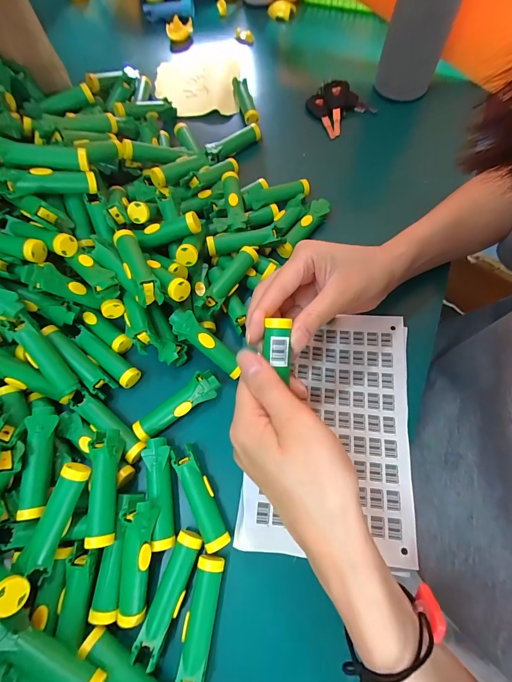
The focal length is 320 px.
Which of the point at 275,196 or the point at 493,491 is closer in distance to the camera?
the point at 493,491

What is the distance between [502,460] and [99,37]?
92.3cm

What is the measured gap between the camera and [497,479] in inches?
10.67

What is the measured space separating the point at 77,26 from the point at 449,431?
3.090 ft

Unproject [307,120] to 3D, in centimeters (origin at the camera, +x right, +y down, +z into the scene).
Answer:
(7.2, -30.8, 45.0)

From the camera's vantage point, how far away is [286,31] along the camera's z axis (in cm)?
54.4

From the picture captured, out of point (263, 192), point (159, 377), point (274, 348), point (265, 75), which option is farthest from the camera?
point (265, 75)

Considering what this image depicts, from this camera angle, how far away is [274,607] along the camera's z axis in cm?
25.4

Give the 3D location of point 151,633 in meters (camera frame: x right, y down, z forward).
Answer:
(-0.071, 0.200, 0.220)

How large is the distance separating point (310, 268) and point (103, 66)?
2.491 feet

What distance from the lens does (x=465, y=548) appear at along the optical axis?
27.4cm

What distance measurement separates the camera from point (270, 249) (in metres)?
0.348

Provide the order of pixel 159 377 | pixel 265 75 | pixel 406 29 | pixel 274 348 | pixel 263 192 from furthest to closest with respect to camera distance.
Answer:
pixel 265 75 → pixel 406 29 → pixel 263 192 → pixel 159 377 → pixel 274 348

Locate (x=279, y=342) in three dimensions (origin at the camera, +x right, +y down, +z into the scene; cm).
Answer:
(1.6, 0.1, 21.9)

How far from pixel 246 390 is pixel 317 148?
0.436m

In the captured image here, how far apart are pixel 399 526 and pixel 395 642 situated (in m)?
0.110

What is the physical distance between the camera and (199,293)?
320mm

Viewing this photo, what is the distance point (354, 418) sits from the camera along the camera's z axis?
0.288m

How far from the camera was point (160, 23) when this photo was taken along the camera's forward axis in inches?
22.77

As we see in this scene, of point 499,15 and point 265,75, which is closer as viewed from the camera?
point 499,15

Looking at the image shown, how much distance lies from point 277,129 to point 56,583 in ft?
1.856

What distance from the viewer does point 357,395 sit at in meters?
0.296
